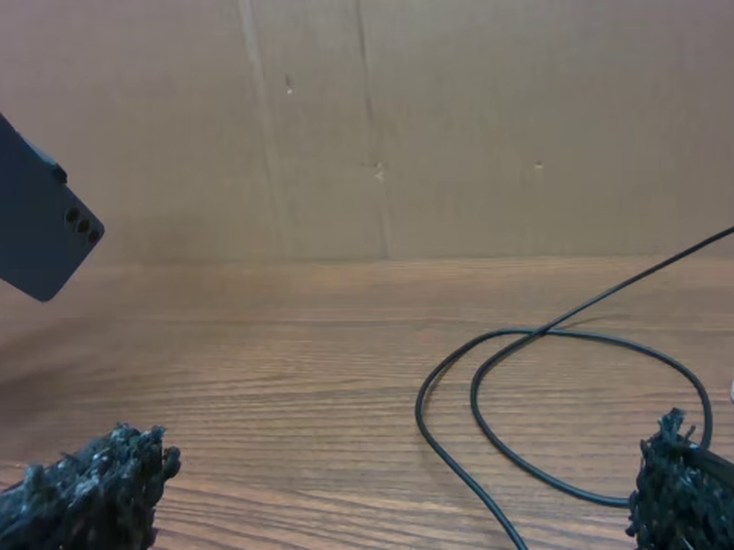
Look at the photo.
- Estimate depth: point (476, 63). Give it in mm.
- Depth: 540 mm.
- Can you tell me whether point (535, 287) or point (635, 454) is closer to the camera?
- Point (635, 454) is closer.
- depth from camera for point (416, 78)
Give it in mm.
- Roughly 565 mm from the viewpoint.
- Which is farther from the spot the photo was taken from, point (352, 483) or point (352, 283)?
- That would be point (352, 283).
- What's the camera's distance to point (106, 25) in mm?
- The camera is 640 mm from point (106, 25).
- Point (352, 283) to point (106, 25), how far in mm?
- approx 447 mm
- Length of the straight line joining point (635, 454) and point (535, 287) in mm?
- About 247 mm.
